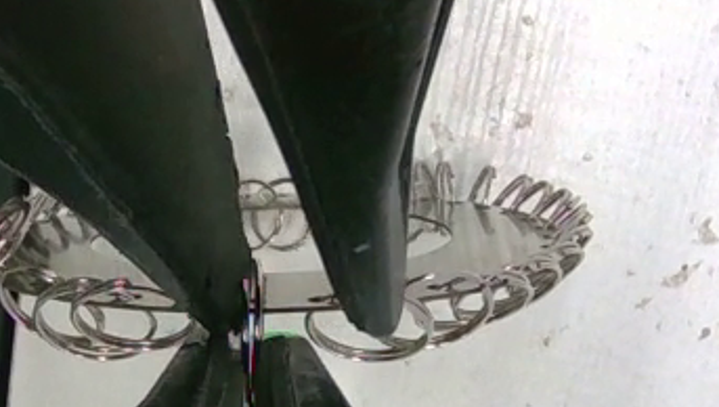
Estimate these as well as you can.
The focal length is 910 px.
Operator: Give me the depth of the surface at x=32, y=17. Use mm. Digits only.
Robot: 81
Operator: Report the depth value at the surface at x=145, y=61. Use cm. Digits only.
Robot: 10.6
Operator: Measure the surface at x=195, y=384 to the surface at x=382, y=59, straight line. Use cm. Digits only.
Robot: 5.2
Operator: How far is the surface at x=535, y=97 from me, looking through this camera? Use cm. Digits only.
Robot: 29.0
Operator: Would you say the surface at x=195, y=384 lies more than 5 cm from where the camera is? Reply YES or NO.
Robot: YES
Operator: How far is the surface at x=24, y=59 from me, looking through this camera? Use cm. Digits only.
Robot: 8.2
